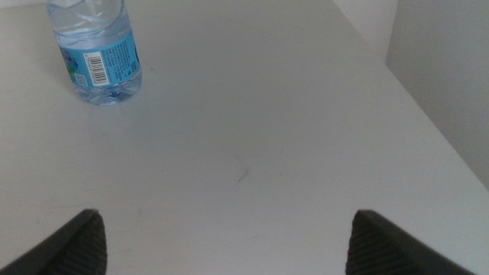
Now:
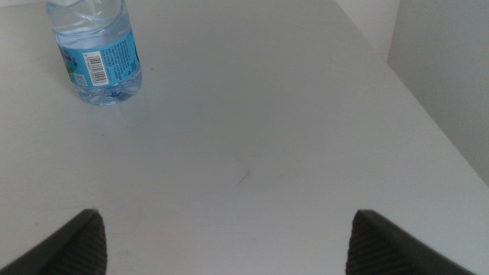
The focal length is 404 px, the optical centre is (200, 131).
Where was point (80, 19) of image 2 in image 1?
[80, 20]
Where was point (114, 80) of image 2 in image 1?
[114, 80]
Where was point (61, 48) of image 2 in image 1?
[62, 49]
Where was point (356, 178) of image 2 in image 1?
[354, 178]
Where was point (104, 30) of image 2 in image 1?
[104, 31]
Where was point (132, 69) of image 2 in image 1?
[132, 69]
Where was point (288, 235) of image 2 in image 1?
[287, 233]
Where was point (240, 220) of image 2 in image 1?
[239, 219]
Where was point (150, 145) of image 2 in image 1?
[150, 145]
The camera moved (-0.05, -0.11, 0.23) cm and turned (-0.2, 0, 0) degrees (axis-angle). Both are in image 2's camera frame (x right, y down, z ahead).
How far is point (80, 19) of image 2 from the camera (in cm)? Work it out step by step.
Match in image 1: (80, 20)
Lens distortion: small
Corrected for the turn = (80, 20) rotated by (0.2, 0, 0) degrees = (80, 18)
Shift in y = 18 - 19 = -1 px, too small to triangulate
Depth by eye ~ 33.1 cm
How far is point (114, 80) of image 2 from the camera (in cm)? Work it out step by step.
Match in image 1: (114, 80)
Lens distortion: small
Corrected for the turn = (114, 80) rotated by (0.2, 0, 0) degrees = (114, 79)
Shift in y = 79 - 80 = -1 px, too small to triangulate
Depth by eye ~ 36.6 cm
